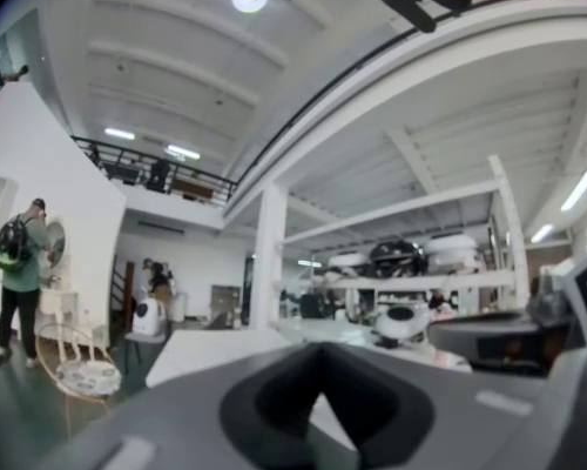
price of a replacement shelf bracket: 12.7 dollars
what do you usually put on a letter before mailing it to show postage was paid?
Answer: a stamp
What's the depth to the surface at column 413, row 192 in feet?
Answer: 7.8 ft
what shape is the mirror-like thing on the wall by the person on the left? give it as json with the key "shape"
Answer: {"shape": "oval"}
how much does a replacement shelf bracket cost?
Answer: 12.7 dollars
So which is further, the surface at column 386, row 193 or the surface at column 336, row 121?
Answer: The surface at column 386, row 193
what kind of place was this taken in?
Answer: it's a big indoor workshop-like space with white walls and an upper level.
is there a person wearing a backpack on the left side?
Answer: yes, there is
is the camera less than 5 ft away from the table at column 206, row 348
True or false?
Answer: True
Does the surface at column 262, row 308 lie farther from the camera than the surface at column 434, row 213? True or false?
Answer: True
